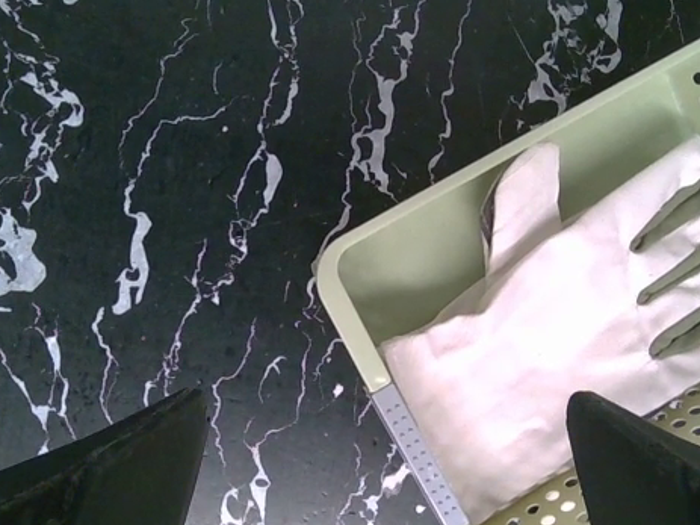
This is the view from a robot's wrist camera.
<question>Would a gripper nudging the white glove @ (554, 324) straight to the image's closest side edge push it left or right? Return JSON.</question>
<answer>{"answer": "right"}</answer>
<question>If the camera pans right, does the white glove @ (554, 324) leave the frame earlier or later than whatever is at the centre right now? Return JSON.</question>
<answer>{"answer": "later"}</answer>
